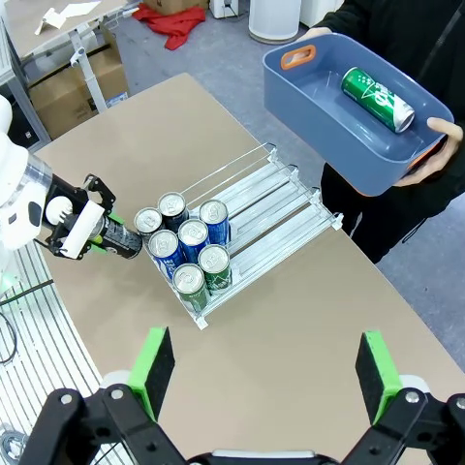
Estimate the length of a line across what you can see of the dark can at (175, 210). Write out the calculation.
True span ≈ 4.5 cm
Opposite edges: (163, 215), (186, 207)
Apparent span = √((186 - 163)² + (215 - 207)²) = 24 px
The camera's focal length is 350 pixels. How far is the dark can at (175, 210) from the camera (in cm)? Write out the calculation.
Depth = focal length · true span / apparent span = 350 · 4.5 / 24 = 65.6 cm
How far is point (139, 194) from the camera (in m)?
0.784
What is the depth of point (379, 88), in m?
0.522
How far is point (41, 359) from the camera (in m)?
0.728
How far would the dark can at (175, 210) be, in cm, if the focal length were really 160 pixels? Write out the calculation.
Depth = focal length · true span / apparent span = 160 · 4.5 / 24 = 30.0 cm
